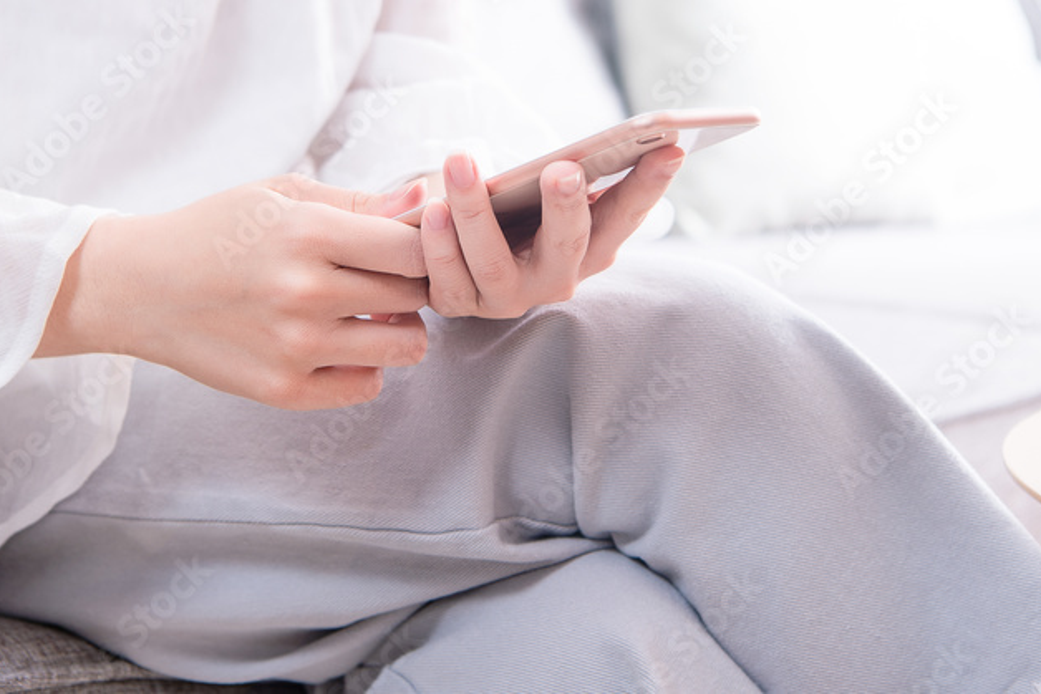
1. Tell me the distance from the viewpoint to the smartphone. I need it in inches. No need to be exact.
29 inches
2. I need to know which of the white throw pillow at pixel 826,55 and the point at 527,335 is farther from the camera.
The white throw pillow at pixel 826,55
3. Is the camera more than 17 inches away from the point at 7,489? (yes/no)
Yes
